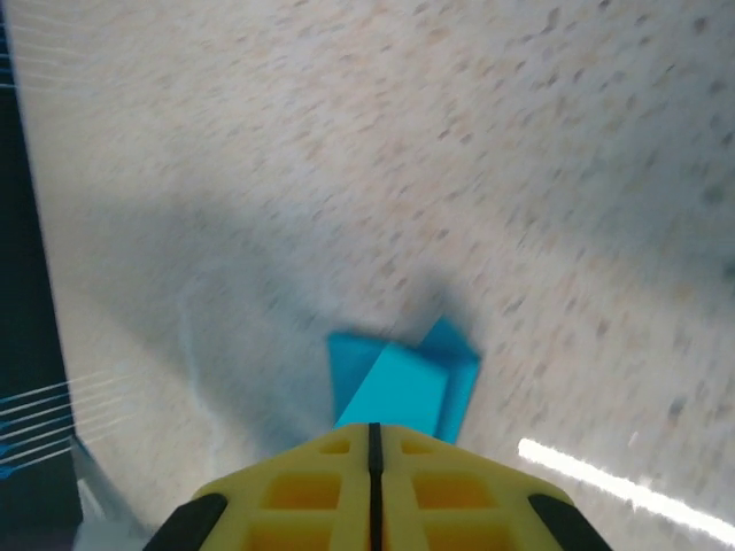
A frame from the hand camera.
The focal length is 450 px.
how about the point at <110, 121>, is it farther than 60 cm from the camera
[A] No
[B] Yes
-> [A]
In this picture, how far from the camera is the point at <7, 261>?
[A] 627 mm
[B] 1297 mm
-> [A]
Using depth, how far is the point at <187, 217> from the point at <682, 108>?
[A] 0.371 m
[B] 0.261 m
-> [B]
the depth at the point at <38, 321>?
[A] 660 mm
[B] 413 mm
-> [A]
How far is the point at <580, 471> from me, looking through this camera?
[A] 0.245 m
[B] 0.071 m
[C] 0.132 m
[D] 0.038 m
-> [C]
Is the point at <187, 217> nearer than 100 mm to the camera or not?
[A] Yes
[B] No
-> [B]
